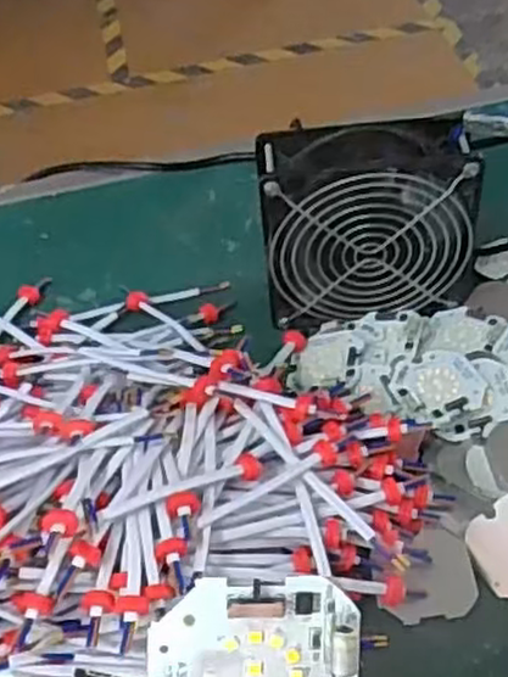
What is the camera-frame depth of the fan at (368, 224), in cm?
49.2
